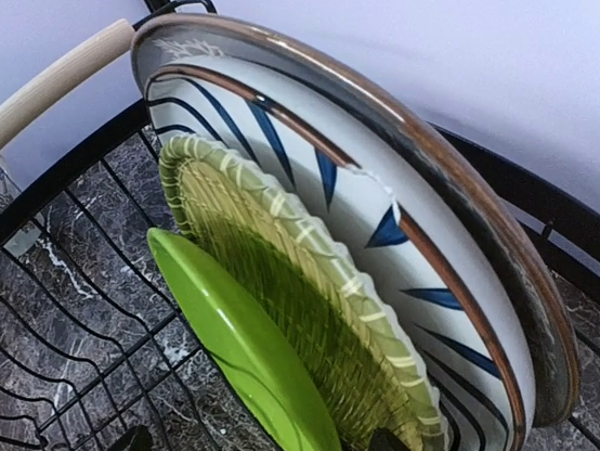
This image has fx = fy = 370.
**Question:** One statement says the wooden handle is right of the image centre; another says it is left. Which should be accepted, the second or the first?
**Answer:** the second

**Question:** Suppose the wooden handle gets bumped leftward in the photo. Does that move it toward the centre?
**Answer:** no

